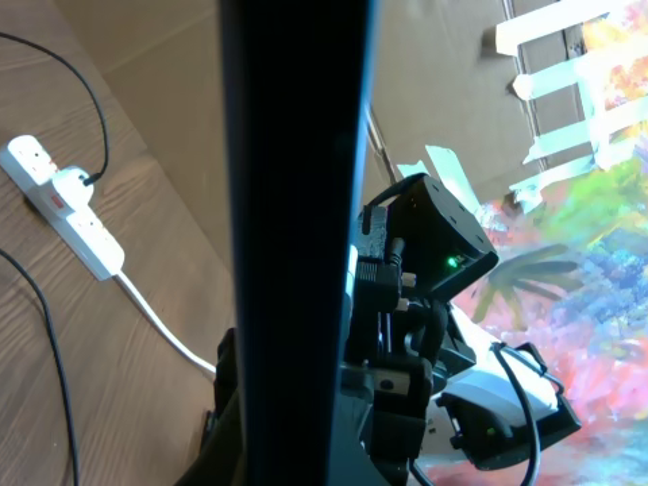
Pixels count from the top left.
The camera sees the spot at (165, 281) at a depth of 74.4 cm.
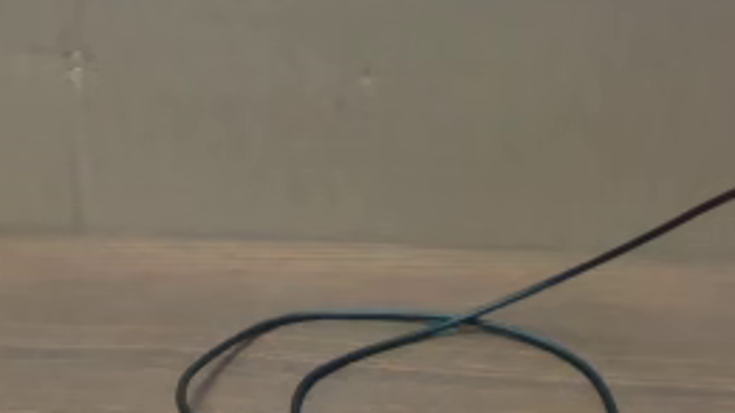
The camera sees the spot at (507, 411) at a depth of 44.9 cm.
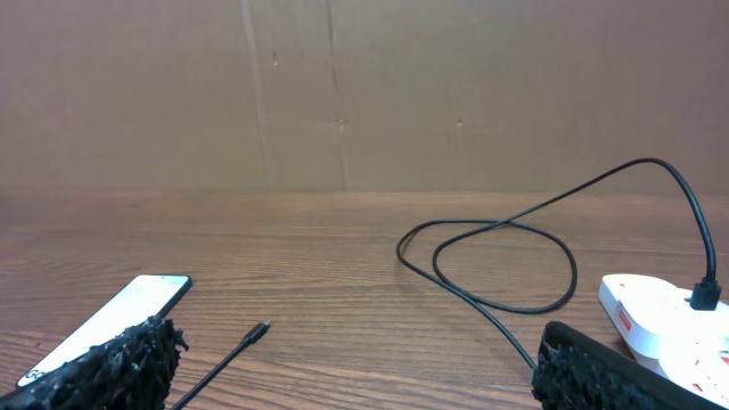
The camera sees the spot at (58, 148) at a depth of 74.5 cm.
